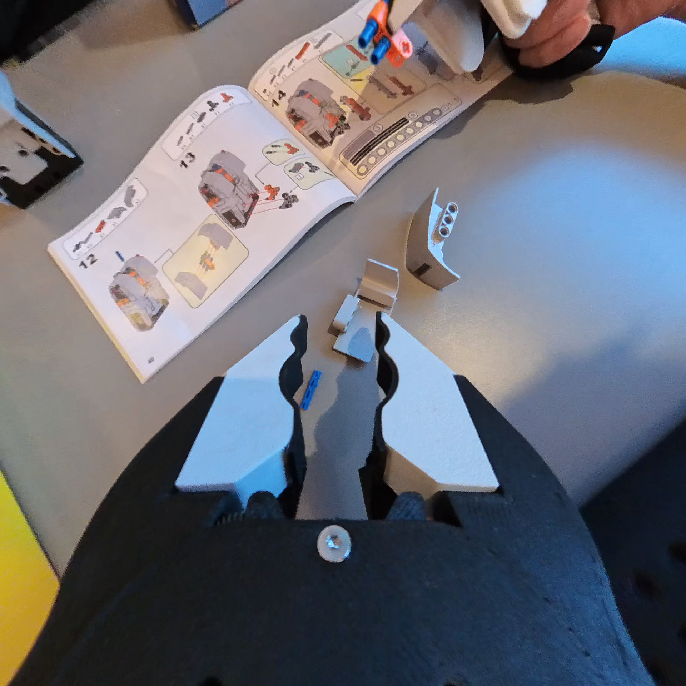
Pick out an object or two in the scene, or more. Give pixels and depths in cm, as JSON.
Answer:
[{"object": "open instruction booklet", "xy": [208, 208], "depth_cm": 19.0}, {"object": "small blue pin", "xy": [310, 389], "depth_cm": 16.9}]

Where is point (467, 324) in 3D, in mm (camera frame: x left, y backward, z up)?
(-75, -174, 11)

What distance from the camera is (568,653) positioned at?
0.039 metres

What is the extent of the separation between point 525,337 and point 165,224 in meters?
0.242

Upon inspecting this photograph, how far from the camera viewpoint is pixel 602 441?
15.7 cm

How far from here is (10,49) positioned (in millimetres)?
240

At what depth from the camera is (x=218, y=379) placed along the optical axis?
9.3cm

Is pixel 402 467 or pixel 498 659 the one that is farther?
pixel 402 467

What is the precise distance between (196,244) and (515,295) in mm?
205

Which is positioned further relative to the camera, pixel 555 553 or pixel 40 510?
pixel 40 510

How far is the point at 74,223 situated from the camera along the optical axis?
207 mm

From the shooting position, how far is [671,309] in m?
0.166

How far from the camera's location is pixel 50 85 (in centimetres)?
23.1

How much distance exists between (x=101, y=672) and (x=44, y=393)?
220 mm

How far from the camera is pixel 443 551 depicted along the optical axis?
0.161 feet

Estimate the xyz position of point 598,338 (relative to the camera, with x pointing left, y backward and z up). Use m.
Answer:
(-0.148, -0.167, 0.003)

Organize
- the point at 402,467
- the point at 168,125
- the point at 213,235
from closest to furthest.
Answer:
the point at 402,467
the point at 213,235
the point at 168,125

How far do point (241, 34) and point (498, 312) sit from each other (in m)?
0.287
